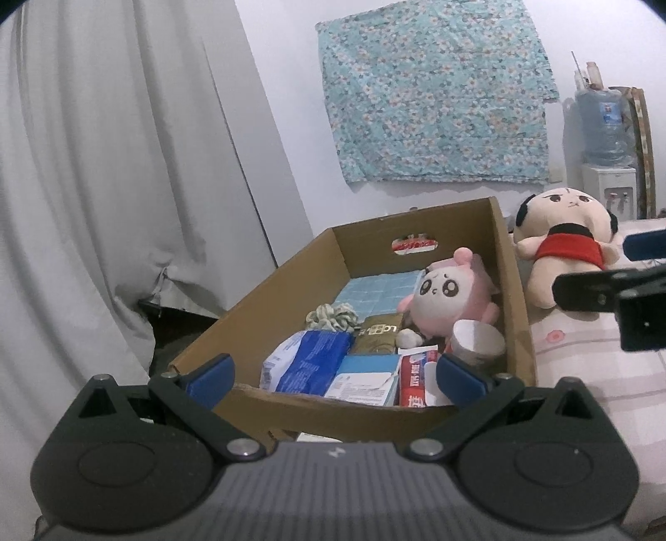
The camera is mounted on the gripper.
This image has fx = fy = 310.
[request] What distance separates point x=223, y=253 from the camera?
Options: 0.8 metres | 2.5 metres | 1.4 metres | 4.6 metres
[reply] 1.4 metres
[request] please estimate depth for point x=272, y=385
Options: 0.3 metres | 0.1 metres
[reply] 0.3 metres
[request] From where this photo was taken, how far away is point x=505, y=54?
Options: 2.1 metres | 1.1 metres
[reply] 1.1 metres
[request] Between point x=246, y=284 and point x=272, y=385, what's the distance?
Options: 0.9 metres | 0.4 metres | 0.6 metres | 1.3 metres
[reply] 1.3 metres
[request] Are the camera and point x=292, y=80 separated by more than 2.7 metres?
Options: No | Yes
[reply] No
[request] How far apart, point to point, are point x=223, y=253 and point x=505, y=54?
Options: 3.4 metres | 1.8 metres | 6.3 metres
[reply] 1.8 metres
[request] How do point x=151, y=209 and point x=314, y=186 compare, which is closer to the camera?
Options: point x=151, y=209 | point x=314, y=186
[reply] point x=151, y=209
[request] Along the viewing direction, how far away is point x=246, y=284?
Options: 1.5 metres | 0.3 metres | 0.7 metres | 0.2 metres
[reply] 1.5 metres
